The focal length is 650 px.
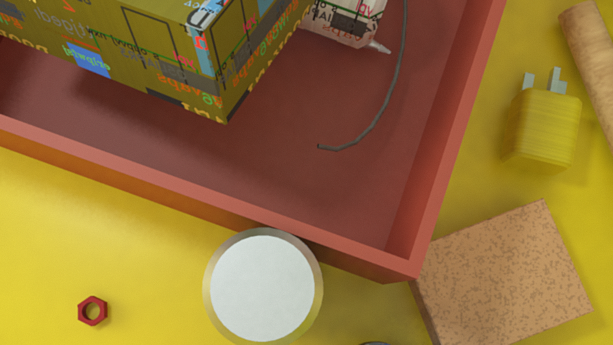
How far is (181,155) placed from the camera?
16.67 inches

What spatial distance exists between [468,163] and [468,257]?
0.070 m

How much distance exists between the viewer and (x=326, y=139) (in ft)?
1.402

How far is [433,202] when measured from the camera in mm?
302

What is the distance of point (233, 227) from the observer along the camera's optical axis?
0.390 meters

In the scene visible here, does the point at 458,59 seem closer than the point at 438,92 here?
Yes

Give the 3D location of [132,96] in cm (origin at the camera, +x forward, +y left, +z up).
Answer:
(43.1, 11.6, 5.0)

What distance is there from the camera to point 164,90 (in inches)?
12.31

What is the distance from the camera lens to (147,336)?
0.404 metres

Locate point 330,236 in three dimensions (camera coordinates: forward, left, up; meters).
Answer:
(0.298, -0.011, -0.029)

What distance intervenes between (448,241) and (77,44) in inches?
9.24

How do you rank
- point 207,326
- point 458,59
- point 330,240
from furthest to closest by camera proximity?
point 207,326
point 458,59
point 330,240

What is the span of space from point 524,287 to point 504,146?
0.300 feet

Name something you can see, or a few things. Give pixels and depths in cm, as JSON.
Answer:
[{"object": "plug", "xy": [542, 127], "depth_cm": 40.0}, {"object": "can", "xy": [263, 287], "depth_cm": 27.9}, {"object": "box", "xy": [499, 280], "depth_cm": 38.6}, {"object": "nut", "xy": [83, 308], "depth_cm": 40.1}]

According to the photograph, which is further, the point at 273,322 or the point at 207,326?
the point at 207,326

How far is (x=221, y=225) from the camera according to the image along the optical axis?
41.0 centimetres

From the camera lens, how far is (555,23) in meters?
0.449

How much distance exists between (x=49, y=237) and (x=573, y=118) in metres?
0.338
